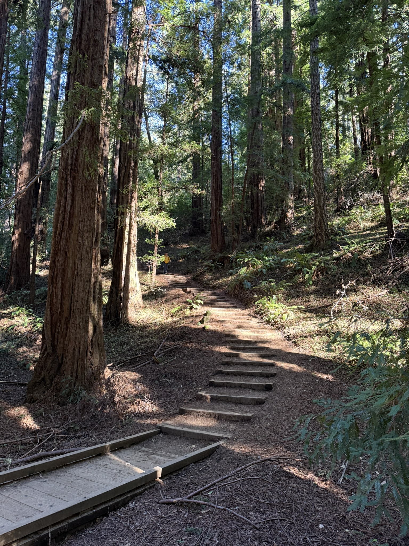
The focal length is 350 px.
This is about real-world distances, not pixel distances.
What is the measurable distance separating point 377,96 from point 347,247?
7.39m

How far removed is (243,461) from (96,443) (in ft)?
6.53

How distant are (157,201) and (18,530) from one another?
10.1 m

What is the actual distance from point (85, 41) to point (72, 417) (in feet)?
20.0

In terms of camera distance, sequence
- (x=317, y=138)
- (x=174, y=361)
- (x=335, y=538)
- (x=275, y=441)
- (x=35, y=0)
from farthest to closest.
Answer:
(x=35, y=0) → (x=317, y=138) → (x=174, y=361) → (x=275, y=441) → (x=335, y=538)

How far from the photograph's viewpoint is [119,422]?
535cm

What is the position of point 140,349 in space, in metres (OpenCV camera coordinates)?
(-1.64, 1.98, 9.12)

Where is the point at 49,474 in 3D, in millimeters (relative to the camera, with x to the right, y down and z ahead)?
(-1582, 2061, 3615)

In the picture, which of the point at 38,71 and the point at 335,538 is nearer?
the point at 335,538

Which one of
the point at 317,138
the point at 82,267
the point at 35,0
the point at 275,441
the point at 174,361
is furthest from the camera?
the point at 35,0

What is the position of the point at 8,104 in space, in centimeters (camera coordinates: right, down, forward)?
(-986, -845, 1778)

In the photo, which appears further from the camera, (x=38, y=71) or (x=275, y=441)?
(x=38, y=71)

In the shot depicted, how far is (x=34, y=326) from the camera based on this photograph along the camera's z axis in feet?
35.9

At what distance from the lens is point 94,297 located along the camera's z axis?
19.8 ft

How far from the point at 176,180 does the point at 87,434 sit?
29.5 metres

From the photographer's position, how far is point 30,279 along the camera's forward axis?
13234 millimetres

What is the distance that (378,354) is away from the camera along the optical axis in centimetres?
265

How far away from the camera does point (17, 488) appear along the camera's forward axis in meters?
3.28

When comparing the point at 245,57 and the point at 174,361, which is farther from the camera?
the point at 245,57

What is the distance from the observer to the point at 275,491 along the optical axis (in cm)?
328

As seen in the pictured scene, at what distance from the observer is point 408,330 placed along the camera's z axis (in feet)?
8.98

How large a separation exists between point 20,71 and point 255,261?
16.0 metres

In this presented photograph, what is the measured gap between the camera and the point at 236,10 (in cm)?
1532
